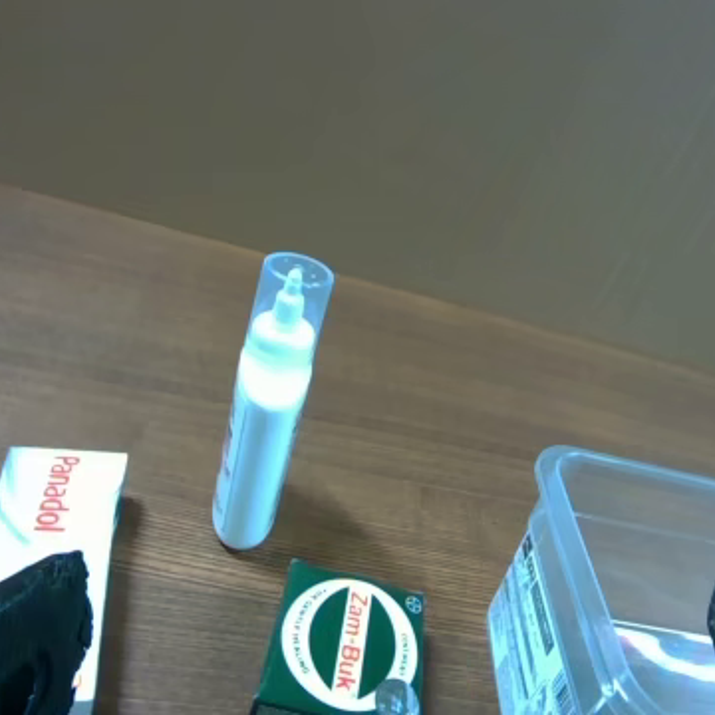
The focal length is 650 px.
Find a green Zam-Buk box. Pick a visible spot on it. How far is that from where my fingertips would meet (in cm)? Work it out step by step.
Where the fingertips would meet: at (399, 587), depth ≈ 9.5 cm
Green Zam-Buk box: at (348, 638), depth ≈ 25.4 cm
Forward = object depth - fingertip depth = 25.4 - 9.5 = 15.9 cm
Right of the fingertips ≈ -2.2 cm
Down from the fingertips ≈ 7.7 cm
Total distance = √(forward² + right² + down²) = √(15.9² + (-2.2)² + 7.7²) = 17.8 cm
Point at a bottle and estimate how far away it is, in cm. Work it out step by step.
Position in the image: (294, 285)
Opposite edges: (235, 394), (301, 410)
Span in the image = √((301 - 235)² + (410 - 394)²) = 68 px
Real span ≈ 2.8 cm
Depth = focal length · real span / span in the image = 650 · 2.8 / 68 = 26.8 cm
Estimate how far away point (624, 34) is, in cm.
51.6
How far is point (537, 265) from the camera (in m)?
0.621
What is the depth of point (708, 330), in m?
0.664
